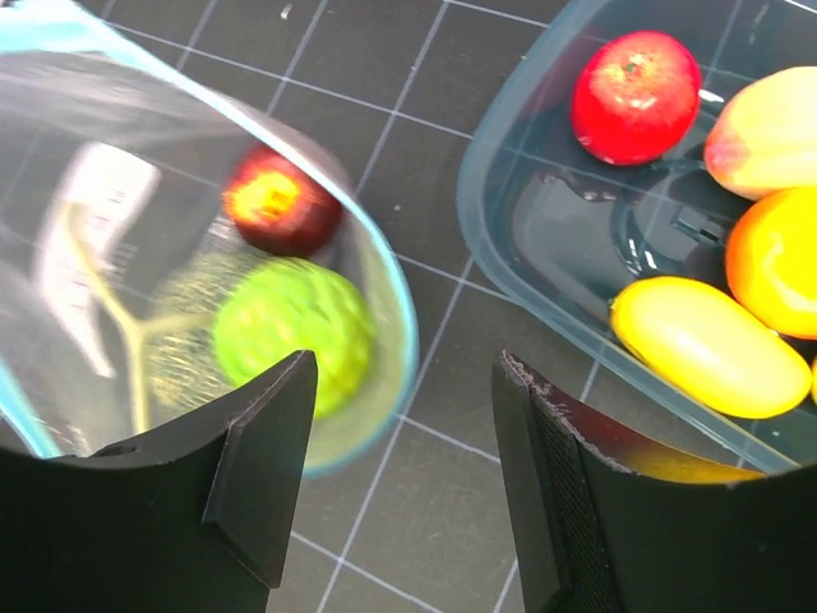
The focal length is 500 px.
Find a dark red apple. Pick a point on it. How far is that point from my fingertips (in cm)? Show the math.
Where the fingertips would meet: pixel (400, 366), depth ≈ 14.9 cm
Dark red apple: pixel (633, 109), depth ≈ 30.4 cm
Ahead = object depth - fingertip depth = 30.4 - 14.9 = 15.5 cm
Right of the fingertips ≈ 14.0 cm
Down from the fingertips ≈ -13.9 cm
Distance = √(ahead² + right² + down²) = √(15.5² + 14.0² + (-13.9)²) = 25.1 cm
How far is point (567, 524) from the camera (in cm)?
7.9
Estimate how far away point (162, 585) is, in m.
0.07
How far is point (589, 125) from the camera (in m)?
0.33
